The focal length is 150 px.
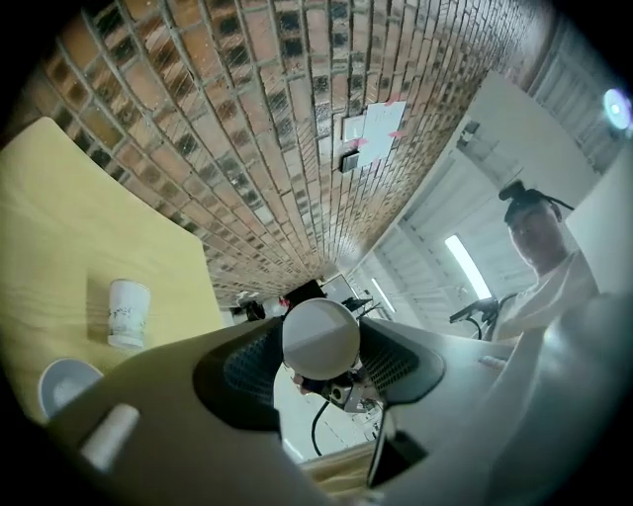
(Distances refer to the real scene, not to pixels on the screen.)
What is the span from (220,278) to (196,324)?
2.086 feet

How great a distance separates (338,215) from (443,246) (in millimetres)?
2027

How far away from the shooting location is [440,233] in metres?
1.870

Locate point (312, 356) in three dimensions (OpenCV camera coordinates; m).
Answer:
(-0.004, 0.076, 0.089)

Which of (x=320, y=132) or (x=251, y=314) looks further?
(x=251, y=314)

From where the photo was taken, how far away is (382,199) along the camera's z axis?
115.6 cm

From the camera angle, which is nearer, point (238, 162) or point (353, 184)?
point (238, 162)

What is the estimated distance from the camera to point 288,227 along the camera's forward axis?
0.794 m

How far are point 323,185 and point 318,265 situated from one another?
1.363m

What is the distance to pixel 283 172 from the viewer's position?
0.477 meters

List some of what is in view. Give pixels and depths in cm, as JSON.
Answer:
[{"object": "white cup", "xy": [320, 335], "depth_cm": 9.4}]

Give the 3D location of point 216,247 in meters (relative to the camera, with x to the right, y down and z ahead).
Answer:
(-0.459, 0.004, 0.593)

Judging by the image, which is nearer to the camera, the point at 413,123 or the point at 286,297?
the point at 413,123

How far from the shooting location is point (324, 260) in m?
1.862

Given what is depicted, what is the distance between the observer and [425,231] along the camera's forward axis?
7.064ft

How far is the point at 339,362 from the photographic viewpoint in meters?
0.087

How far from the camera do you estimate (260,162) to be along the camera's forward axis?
399 millimetres

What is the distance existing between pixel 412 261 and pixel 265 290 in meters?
2.850
